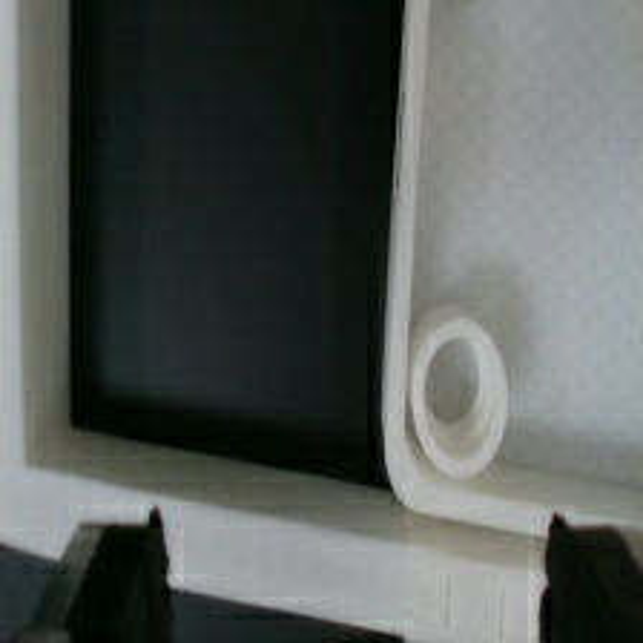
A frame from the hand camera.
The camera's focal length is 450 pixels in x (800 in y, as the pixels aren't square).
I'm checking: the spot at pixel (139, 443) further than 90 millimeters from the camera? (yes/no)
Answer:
Yes.
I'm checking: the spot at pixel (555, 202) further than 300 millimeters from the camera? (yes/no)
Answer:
No.
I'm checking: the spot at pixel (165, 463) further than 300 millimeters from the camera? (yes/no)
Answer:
No.
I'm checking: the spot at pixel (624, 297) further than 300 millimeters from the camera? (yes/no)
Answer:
No.
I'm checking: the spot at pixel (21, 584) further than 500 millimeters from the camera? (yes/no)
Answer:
No.
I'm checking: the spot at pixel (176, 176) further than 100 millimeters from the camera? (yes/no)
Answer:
Yes.
